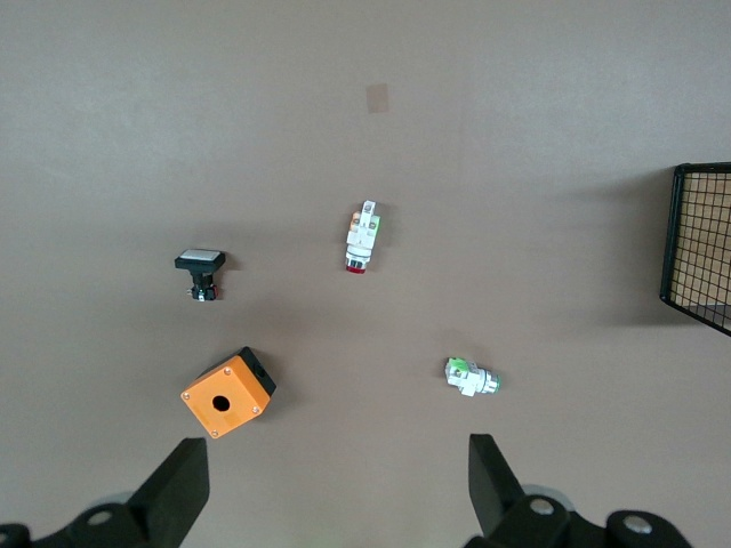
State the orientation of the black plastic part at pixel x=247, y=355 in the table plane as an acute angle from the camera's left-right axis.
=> 56°
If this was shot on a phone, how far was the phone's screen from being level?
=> 15°
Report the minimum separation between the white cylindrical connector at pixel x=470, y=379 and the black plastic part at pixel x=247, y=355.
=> 22cm
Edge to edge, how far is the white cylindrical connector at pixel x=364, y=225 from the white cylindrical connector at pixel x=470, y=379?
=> 15cm
